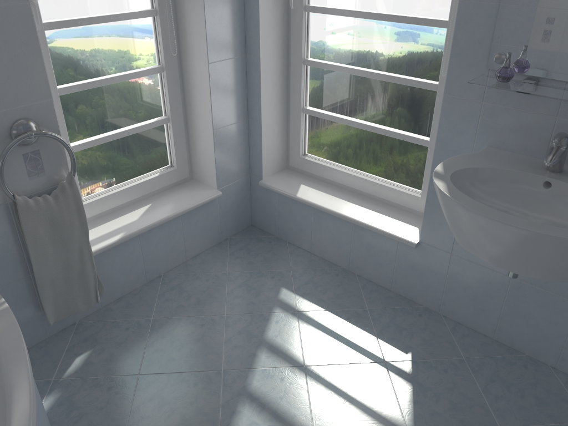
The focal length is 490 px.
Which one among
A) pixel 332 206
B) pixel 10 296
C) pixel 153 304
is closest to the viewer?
pixel 10 296

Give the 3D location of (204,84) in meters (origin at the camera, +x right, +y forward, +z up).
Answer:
(-0.39, 2.39, 0.62)

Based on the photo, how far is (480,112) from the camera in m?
1.81

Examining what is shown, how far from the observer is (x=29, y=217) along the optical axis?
72.1 inches

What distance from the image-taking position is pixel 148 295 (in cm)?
239

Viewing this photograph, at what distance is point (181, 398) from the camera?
1.87 meters

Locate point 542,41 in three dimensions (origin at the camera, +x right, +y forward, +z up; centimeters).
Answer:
(84, 159, 55)

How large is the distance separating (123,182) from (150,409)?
3.63ft

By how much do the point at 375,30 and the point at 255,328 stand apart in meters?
1.43

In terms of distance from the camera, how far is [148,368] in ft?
6.55

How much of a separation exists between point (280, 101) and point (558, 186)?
4.87 feet

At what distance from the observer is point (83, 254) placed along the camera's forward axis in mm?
2049

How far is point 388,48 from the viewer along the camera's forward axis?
2.19 m

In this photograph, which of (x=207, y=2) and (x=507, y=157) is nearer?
(x=507, y=157)

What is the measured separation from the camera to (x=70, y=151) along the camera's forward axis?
1.89 m

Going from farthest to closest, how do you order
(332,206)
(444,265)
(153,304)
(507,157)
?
(332,206), (153,304), (444,265), (507,157)

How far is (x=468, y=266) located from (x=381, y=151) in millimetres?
693

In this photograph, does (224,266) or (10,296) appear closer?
(10,296)

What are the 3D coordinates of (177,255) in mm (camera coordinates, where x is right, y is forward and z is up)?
(-561, 2582, -226)

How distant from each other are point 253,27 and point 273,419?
1755 mm

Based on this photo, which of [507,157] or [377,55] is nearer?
[507,157]

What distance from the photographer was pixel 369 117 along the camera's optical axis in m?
2.39

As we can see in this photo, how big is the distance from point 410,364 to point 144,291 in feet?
4.25
